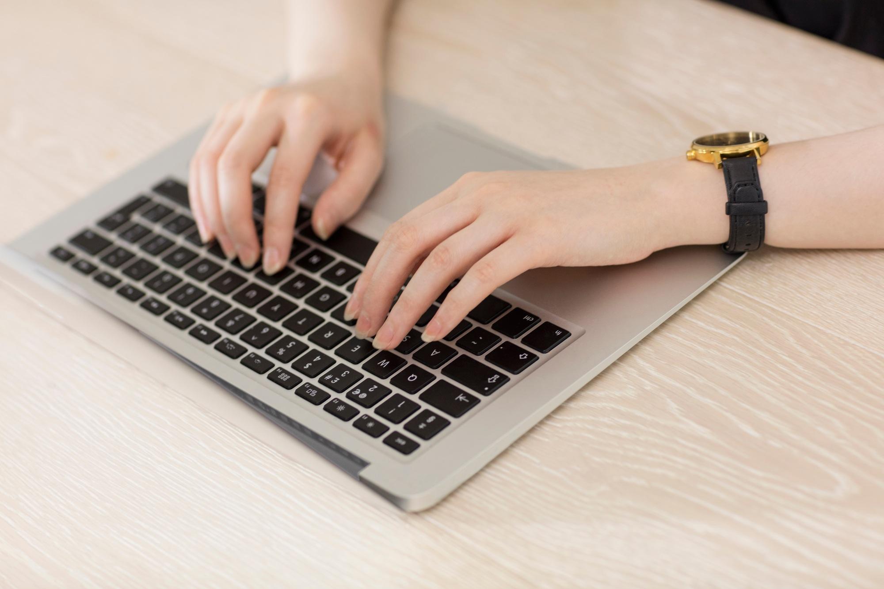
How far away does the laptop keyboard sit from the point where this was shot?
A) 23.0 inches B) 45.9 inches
A

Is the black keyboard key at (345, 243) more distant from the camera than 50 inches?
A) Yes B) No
B

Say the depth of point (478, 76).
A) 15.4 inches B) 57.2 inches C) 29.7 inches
C

